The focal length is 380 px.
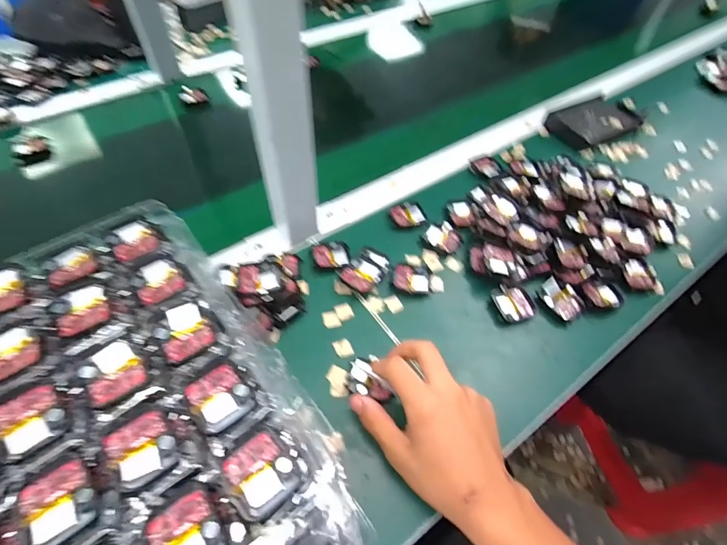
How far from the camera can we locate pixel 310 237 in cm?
46.3

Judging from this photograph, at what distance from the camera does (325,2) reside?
2.889 feet

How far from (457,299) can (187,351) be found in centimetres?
28.0

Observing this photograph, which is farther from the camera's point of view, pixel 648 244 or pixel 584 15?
pixel 584 15

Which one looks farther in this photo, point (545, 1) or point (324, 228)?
point (545, 1)

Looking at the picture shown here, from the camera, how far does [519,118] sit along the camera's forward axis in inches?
24.84

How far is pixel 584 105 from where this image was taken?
25.82 inches

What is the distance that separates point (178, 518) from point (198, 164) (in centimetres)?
71.5

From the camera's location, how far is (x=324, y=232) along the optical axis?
472 mm

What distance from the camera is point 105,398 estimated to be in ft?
0.80

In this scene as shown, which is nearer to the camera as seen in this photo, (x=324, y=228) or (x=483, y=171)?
(x=324, y=228)

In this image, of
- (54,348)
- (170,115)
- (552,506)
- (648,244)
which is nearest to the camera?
(54,348)

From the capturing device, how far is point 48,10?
666mm

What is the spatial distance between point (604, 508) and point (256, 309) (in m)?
1.08

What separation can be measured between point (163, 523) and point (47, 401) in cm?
11.0

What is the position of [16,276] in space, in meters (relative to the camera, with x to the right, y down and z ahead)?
(-0.267, 0.003, 0.296)

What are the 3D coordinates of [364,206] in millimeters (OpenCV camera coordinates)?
(1, -86, 505)

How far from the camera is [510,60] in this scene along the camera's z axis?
165.8cm

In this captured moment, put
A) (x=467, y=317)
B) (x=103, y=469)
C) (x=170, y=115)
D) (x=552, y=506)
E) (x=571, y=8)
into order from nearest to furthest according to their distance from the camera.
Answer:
(x=103, y=469) < (x=467, y=317) < (x=170, y=115) < (x=552, y=506) < (x=571, y=8)

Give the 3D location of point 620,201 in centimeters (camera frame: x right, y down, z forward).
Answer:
(32.2, -8.9, 48.0)

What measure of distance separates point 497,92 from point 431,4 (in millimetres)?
377

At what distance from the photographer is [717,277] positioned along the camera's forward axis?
0.69m

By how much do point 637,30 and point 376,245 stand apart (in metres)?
1.95
